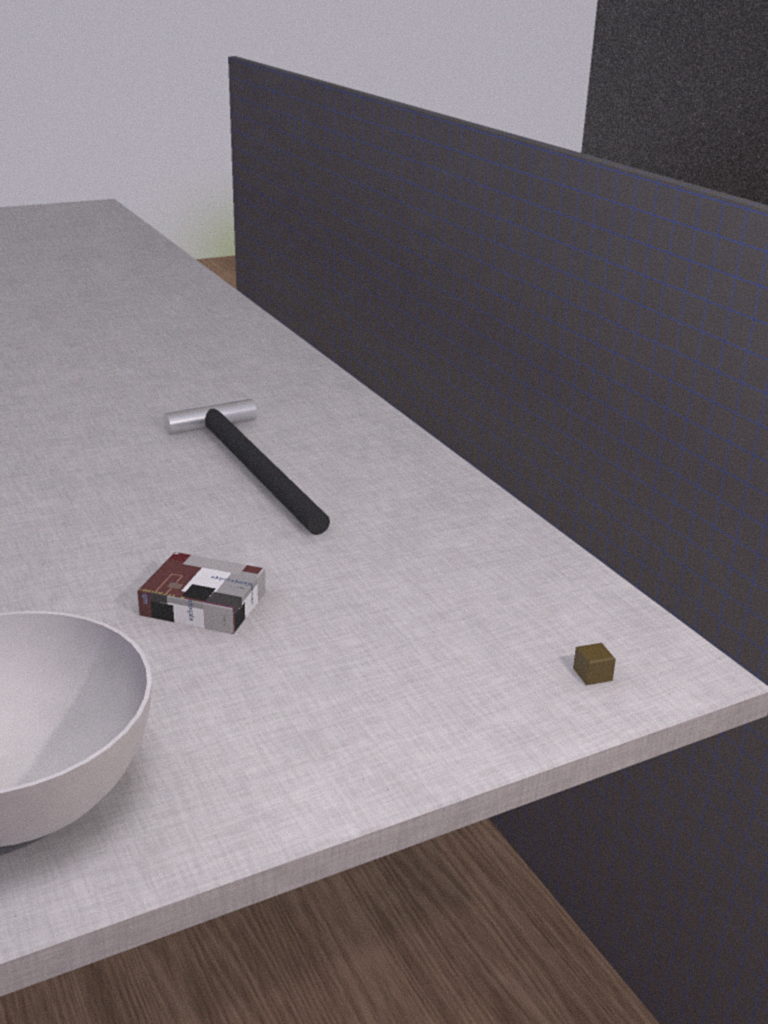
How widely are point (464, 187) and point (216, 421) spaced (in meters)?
0.640

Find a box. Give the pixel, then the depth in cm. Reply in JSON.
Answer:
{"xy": [202, 592], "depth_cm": 95.4}

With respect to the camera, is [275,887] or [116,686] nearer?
[275,887]

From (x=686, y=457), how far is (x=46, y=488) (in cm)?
75.9

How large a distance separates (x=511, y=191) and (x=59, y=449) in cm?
74.7

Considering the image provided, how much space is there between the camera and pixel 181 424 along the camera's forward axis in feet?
4.283

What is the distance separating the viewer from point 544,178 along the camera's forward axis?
150.3cm

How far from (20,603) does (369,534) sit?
1.120 ft

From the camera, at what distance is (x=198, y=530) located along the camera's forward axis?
3.634 ft

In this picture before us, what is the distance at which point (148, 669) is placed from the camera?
752mm

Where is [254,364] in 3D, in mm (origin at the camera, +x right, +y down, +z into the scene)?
(-181, -207, 1537)

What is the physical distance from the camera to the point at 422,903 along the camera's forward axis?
6.064ft

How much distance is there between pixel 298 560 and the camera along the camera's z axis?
106.0 cm

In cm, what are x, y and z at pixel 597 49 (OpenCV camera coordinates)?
(113.4, -245.6, 582.5)

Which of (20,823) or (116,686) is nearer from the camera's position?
(20,823)

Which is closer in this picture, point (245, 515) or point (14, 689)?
point (14, 689)

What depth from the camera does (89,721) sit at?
805mm

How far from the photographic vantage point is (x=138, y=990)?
1682mm
